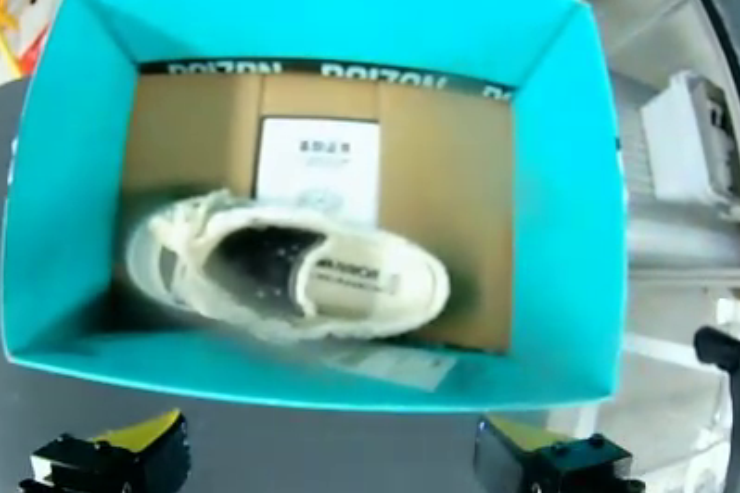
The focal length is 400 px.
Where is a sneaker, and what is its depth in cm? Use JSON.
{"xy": [279, 271], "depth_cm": 26.9}
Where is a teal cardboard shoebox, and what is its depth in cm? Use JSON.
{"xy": [516, 37], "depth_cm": 25.0}
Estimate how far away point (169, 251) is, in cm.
28.2
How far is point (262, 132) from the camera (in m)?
0.344
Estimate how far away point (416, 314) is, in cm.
29.9
